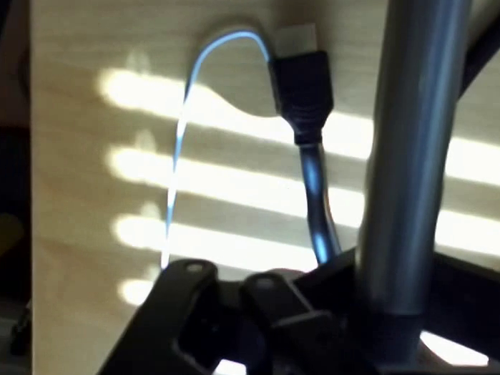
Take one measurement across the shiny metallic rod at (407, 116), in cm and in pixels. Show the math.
True size: about 1.7 cm
Endpoints: (375, 112), (452, 123)
Size in the image = sqrt((452 - 375)^2 + (123 - 112)^2) = 78 px
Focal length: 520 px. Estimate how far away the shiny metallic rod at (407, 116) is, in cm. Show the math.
Distance = focal length * true size / size in the image = 520 * 1.7 / 78 = 11.3 cm
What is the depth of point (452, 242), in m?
0.211
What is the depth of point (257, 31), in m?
0.182
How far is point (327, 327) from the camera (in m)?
0.101
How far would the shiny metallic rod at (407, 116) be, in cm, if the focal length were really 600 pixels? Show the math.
Distance = focal length * true size / size in the image = 600 * 1.7 / 78 = 13.1 cm
